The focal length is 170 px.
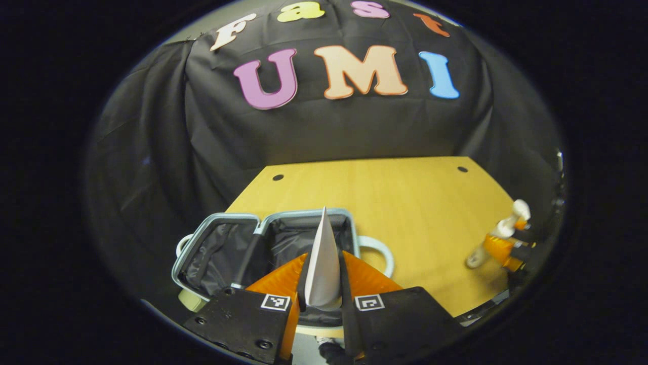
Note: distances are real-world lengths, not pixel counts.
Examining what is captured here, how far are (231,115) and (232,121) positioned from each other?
0.034 metres

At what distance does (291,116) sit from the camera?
623 mm

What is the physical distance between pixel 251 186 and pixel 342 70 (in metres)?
0.680

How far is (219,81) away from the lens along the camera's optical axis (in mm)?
499

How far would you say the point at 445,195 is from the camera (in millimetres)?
419

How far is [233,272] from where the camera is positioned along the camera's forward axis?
0.853 feet

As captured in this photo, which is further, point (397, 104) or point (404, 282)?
point (397, 104)

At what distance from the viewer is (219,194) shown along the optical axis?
0.878 metres

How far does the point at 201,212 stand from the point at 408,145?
3.909 ft

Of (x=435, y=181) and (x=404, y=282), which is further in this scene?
(x=435, y=181)

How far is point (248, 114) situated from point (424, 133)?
811 millimetres

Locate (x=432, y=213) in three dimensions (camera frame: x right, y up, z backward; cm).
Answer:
(30.4, -8.8, -37.6)

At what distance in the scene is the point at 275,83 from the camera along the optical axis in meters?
0.520

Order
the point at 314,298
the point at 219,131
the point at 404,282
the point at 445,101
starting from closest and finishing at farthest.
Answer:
the point at 314,298
the point at 404,282
the point at 445,101
the point at 219,131

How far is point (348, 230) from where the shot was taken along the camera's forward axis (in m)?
0.335

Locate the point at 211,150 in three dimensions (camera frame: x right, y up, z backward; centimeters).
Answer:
(-65.3, 23.6, -76.1)

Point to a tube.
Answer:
(323, 263)

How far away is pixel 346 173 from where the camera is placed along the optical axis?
2.113ft
